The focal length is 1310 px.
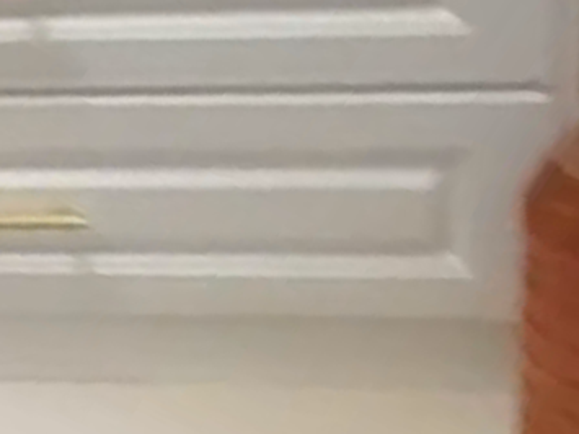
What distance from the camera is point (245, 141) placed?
0.972 m

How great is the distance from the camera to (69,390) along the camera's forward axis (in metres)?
1.105

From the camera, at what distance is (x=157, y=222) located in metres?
1.014

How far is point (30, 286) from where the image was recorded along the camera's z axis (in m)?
1.066

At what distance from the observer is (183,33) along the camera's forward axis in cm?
93.0

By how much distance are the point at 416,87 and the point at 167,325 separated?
30.1cm

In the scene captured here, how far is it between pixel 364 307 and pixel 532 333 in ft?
0.684

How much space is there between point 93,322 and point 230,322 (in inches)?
4.53

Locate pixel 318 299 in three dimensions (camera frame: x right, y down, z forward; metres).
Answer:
(0.023, 0.066, 1.038)

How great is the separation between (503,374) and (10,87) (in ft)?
1.429

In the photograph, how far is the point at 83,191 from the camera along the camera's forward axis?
100.8cm

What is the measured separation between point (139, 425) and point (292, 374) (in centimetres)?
13.2

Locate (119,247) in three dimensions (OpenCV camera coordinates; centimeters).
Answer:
(-13.3, 2.4, 102.9)

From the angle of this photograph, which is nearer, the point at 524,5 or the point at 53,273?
the point at 524,5

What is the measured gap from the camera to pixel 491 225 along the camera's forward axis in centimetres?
96.4

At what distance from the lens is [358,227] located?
992 mm

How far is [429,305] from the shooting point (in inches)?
39.80

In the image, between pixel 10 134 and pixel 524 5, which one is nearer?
pixel 524 5

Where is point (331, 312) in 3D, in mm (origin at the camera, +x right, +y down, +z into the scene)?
(34, 77, 1046)

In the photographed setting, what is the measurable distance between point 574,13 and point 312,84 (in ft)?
0.627
